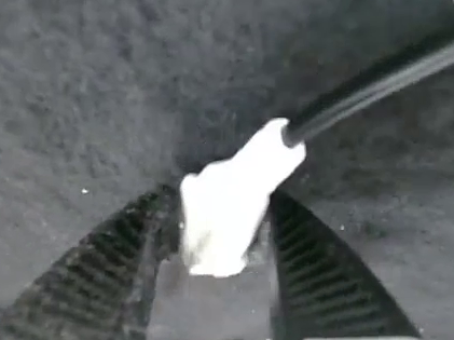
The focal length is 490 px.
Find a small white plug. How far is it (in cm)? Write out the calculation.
Pixel: (223, 208)
Endpoints: (194, 172), (265, 211)
Apparent span = √((265 - 194)² + (211 - 172)²) = 81 px
Real span ≈ 2.0 cm
Depth = focal length × real span / apparent span = 490 × 2.0 / 81 = 12.1 cm
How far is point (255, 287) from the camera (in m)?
0.177
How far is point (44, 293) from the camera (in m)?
0.091
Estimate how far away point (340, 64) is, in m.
0.089
